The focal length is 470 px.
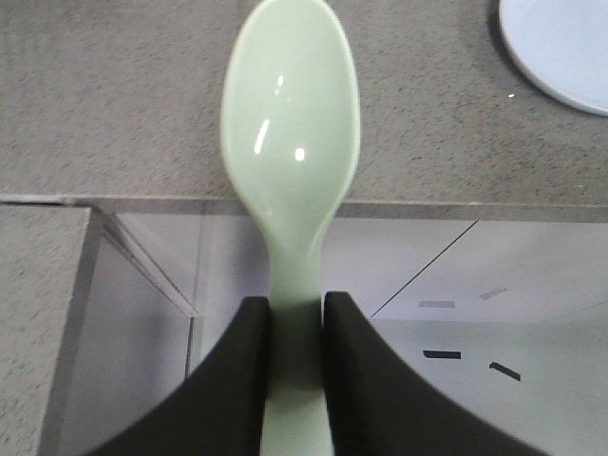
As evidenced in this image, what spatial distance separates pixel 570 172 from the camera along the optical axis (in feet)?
1.488

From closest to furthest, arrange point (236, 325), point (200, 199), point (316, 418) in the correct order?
1. point (236, 325)
2. point (316, 418)
3. point (200, 199)

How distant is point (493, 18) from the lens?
0.523 m

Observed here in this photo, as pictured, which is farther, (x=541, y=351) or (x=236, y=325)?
(x=541, y=351)

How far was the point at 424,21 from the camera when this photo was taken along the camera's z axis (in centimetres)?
52.2

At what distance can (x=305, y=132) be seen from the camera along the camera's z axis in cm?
13.6

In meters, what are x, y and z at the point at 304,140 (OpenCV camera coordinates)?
(0.003, -0.020, 0.135)

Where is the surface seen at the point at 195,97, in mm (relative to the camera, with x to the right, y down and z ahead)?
(-98, -111, 470)

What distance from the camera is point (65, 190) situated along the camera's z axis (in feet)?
1.382

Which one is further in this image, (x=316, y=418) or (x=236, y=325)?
(x=316, y=418)

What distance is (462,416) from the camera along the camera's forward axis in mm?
68

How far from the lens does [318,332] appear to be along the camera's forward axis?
11.5cm

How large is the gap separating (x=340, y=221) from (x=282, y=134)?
37.8 centimetres

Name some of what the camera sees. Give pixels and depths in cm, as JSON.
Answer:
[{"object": "spoon", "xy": [290, 133], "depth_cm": 13.5}]

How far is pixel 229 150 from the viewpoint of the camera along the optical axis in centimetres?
13.0

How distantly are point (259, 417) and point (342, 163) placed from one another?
2.71 inches

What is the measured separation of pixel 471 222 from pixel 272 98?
40.6 centimetres

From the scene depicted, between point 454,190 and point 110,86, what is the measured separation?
13.79 inches
